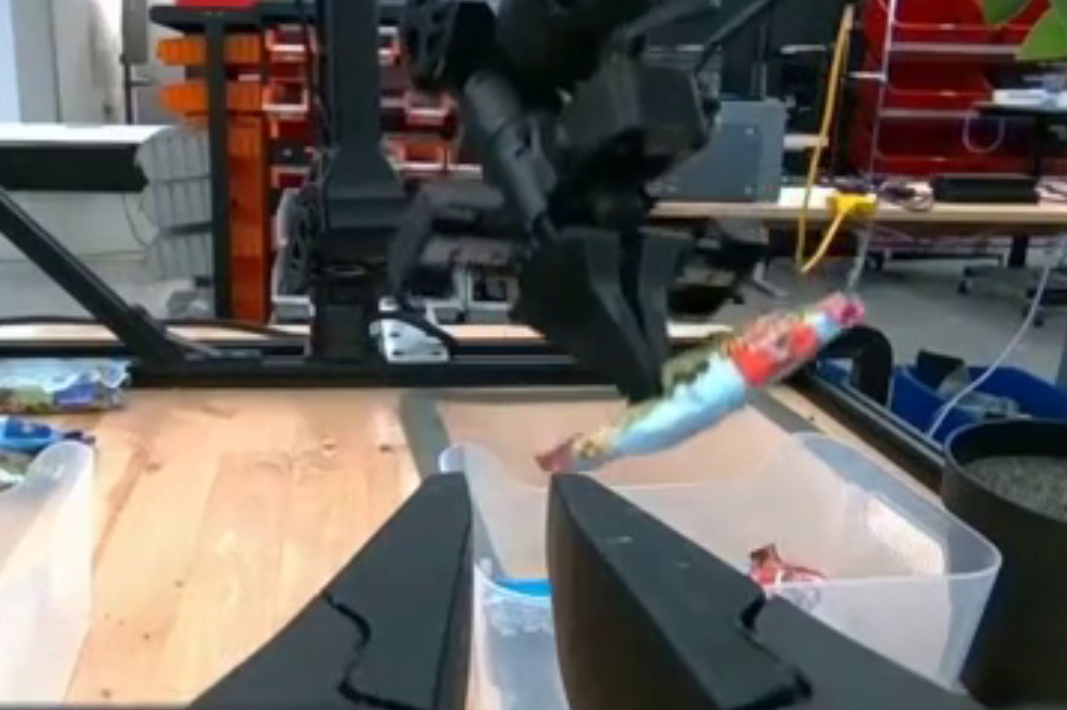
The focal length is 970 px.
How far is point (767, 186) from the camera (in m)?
2.317
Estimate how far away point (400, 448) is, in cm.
65.0
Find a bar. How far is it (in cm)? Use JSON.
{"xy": [725, 380], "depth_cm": 36.6}
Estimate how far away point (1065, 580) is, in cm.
35.4
